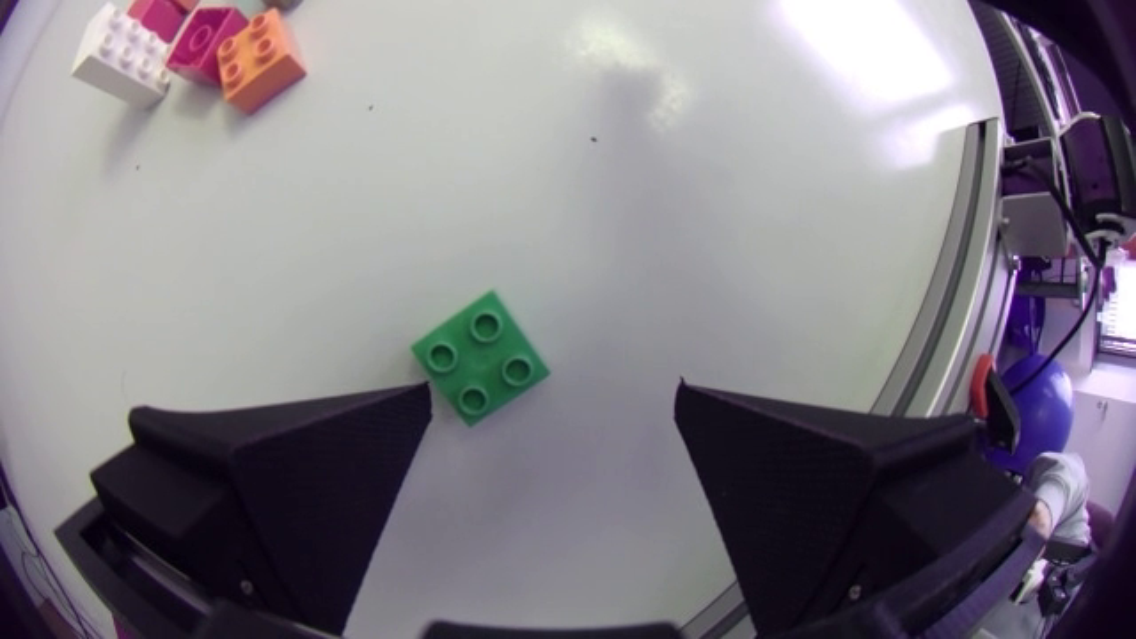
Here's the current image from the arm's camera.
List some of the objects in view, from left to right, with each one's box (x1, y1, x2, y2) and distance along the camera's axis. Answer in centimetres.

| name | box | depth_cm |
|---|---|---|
| orange toy brick | [217, 9, 305, 114] | 10.4 |
| green toy brick | [412, 291, 550, 426] | 11.8 |

